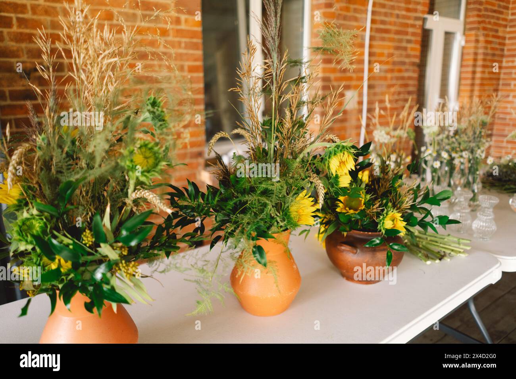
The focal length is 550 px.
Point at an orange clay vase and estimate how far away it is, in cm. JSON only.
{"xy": [89, 325], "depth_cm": 115.5}
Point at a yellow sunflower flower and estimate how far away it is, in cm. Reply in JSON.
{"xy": [303, 209], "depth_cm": 129.9}
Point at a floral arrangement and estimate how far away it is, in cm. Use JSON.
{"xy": [378, 202], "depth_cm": 146.6}
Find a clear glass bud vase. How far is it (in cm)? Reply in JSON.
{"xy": [485, 218], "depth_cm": 190.8}
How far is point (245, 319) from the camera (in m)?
1.390
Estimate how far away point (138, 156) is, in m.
1.042
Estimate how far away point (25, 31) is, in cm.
216.3
